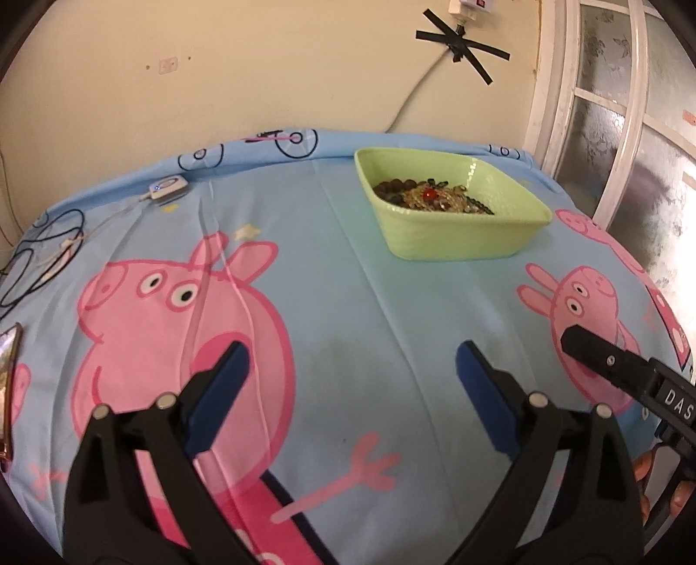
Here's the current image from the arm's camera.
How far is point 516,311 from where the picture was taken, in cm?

I'd estimate 17.5 centimeters.

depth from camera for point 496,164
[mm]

It's 429 millimeters away.

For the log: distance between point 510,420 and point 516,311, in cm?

approx 13.9 centimeters

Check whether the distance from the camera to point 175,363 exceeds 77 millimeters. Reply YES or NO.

YES

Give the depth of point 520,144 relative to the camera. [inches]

Estimated at 19.8 inches.

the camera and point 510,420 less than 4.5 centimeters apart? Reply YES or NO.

NO

